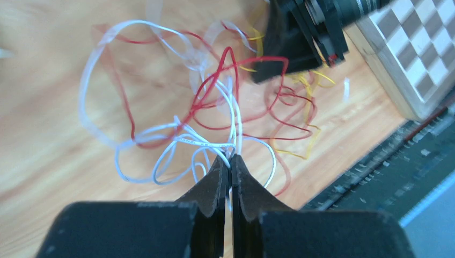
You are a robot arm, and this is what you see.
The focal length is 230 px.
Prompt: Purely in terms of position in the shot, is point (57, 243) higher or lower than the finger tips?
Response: lower

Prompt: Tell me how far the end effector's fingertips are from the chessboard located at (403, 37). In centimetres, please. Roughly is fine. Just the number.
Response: 33

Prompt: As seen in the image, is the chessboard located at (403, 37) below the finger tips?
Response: no

